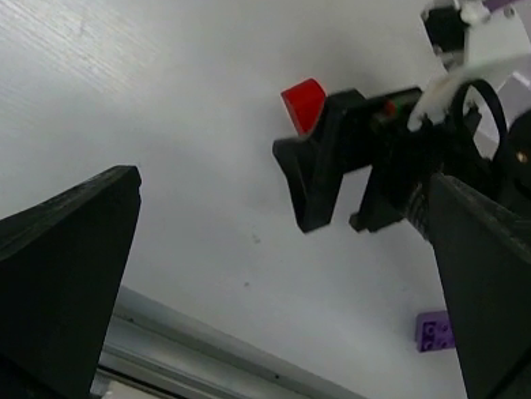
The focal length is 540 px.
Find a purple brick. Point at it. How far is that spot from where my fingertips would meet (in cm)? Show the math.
Where the fingertips would meet: at (280, 183), depth ≈ 14.9 cm
Purple brick: at (433, 335), depth ≈ 51.5 cm
Forward = object depth - fingertip depth = 51.5 - 14.9 = 36.6 cm
Right of the fingertips ≈ 13.3 cm
Down from the fingertips ≈ 18.9 cm
Distance = √(forward² + right² + down²) = √(36.6² + 13.3² + 18.9²) = 43.3 cm
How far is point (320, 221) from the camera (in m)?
0.337
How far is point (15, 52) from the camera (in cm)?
38.4
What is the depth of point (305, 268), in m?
0.480
